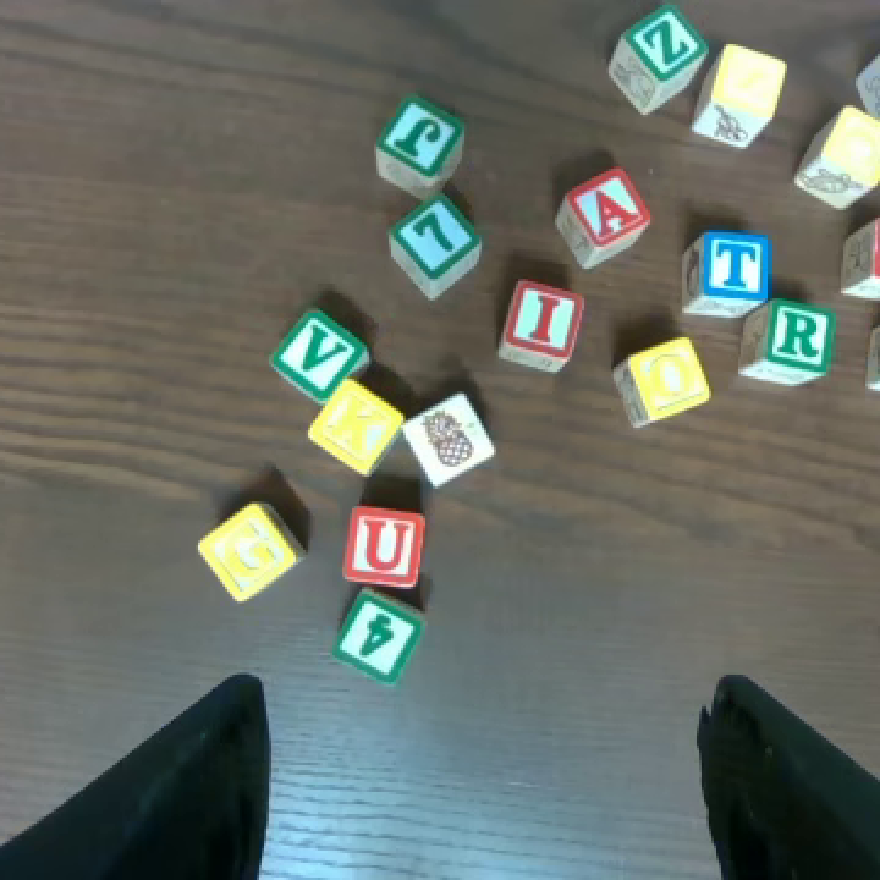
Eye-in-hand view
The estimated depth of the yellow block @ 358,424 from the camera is 13 in.
